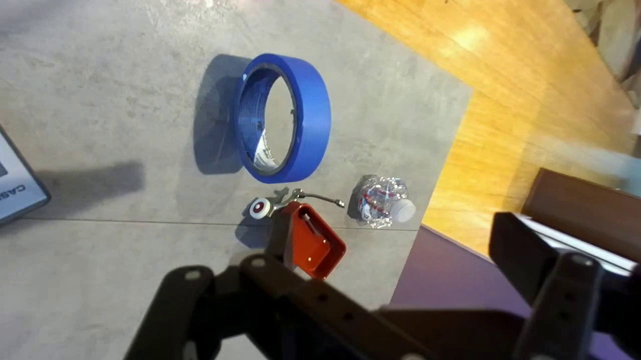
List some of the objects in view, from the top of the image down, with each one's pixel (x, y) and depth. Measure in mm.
blue tape roll: [312, 109]; 240 mm
clear plastic bottle: [383, 202]; 433 mm
red plastic tray: [317, 249]; 396 mm

